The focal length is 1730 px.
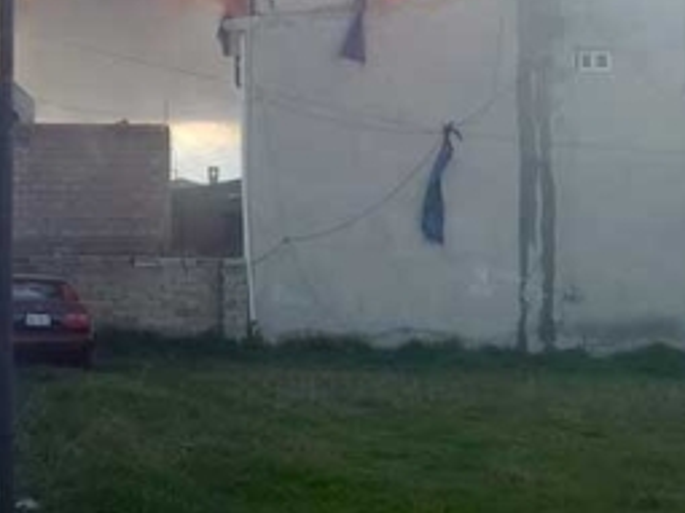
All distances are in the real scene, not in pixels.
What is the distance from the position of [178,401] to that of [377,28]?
11.0 meters

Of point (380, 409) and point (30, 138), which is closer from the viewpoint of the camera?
point (380, 409)

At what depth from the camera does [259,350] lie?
26.1 m

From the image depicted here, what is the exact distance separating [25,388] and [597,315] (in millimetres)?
11412

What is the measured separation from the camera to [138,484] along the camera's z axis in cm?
1065

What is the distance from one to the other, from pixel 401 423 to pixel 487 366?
28.4 ft

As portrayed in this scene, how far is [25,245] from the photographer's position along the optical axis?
29.2 m

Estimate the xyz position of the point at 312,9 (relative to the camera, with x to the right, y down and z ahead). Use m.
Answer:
(-0.47, -3.86, 26.90)

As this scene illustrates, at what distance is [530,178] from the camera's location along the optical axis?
2652 centimetres

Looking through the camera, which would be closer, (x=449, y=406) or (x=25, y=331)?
(x=449, y=406)

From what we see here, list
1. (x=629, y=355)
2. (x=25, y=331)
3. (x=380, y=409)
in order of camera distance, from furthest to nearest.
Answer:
(x=629, y=355) > (x=25, y=331) > (x=380, y=409)

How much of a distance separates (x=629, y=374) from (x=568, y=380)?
1677 mm

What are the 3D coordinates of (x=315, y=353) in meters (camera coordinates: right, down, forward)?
(-0.39, 1.43, 26.04)

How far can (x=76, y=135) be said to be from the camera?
29475 millimetres

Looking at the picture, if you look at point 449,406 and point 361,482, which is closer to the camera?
point 361,482

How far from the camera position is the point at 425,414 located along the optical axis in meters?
17.2

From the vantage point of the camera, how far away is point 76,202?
29477mm

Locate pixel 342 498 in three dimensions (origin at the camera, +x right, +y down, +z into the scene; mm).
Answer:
(6, 1487, 10875)

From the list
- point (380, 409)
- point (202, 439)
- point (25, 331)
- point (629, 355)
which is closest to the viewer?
point (202, 439)

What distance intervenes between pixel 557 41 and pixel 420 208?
3339 millimetres

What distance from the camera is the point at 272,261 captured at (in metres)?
26.9

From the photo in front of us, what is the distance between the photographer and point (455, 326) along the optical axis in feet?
87.4

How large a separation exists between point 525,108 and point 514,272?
253 centimetres
